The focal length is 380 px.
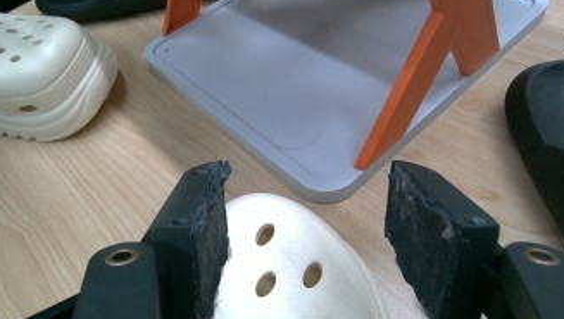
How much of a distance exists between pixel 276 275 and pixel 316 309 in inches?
0.73

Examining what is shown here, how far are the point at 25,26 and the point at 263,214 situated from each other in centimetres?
26.3

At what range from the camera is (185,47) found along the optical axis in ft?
1.10

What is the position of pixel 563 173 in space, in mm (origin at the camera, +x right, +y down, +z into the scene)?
(139, 7, 186)

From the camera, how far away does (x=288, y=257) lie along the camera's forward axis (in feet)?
0.45

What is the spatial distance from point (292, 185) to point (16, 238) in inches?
7.44

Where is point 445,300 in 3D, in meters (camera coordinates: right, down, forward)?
(0.033, 0.029, 0.075)

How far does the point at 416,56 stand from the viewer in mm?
197

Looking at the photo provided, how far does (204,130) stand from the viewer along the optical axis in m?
0.28

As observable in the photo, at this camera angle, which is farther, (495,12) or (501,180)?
(495,12)

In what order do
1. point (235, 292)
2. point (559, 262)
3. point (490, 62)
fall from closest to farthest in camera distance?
point (559, 262)
point (235, 292)
point (490, 62)

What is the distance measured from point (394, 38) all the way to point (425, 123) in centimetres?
8.8

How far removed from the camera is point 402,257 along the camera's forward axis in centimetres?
9.5

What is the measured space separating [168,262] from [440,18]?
0.582 feet

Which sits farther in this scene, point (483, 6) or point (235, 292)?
point (483, 6)

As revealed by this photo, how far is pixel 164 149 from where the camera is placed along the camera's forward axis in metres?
0.28

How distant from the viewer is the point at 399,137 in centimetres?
22.8

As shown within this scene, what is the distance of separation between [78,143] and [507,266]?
0.31 metres

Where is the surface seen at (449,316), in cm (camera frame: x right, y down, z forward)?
(3.4, 3.2, 7.6)

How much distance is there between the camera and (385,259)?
19.9 centimetres

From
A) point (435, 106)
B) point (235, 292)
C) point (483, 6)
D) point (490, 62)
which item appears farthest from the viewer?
point (490, 62)

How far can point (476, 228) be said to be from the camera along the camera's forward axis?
2.76 inches

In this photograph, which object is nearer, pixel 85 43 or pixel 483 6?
pixel 483 6
